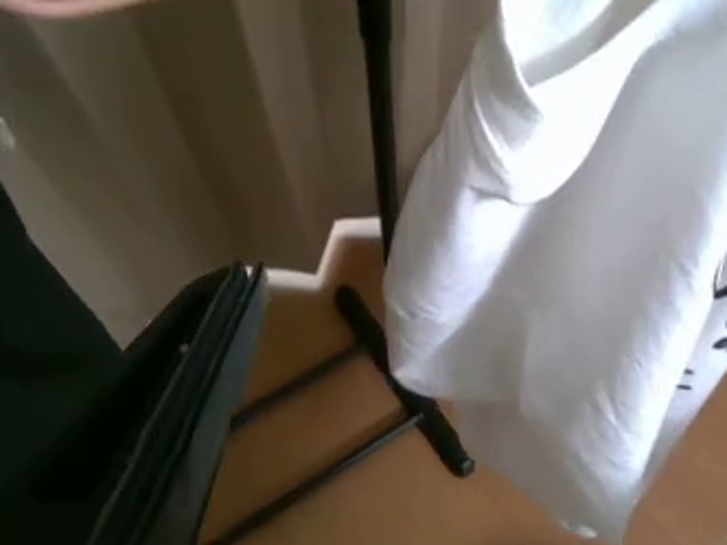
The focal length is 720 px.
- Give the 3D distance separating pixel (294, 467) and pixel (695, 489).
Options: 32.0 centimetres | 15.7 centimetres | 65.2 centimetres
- 65.2 centimetres
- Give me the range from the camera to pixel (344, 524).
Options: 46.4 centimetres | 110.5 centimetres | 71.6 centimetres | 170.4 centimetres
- 110.5 centimetres
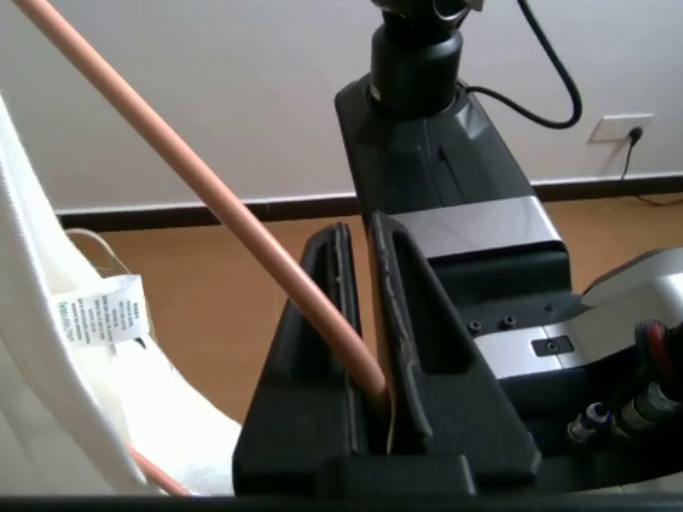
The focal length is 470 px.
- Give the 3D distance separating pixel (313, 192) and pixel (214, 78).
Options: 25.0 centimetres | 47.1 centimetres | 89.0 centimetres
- 47.1 centimetres
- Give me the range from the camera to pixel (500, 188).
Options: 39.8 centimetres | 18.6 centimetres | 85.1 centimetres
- 39.8 centimetres
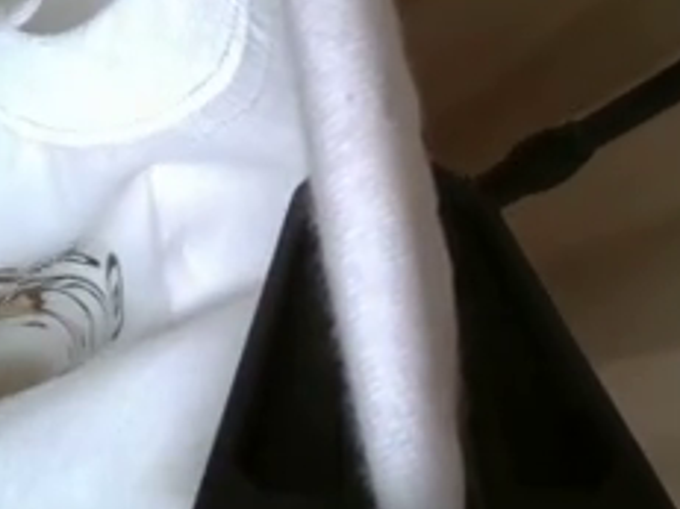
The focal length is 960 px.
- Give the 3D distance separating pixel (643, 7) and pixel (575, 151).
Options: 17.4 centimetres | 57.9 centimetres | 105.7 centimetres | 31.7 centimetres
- 31.7 centimetres
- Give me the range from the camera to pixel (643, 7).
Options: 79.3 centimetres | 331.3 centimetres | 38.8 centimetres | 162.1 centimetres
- 79.3 centimetres
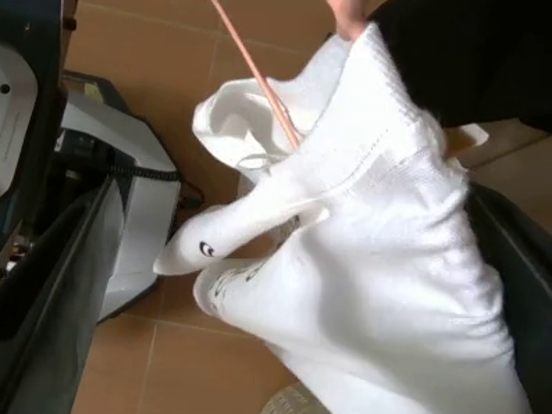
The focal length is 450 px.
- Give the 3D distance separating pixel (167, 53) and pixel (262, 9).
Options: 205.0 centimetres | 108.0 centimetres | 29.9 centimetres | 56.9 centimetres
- 29.9 centimetres
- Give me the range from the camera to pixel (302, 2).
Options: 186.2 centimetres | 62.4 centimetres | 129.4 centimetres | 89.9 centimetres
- 129.4 centimetres
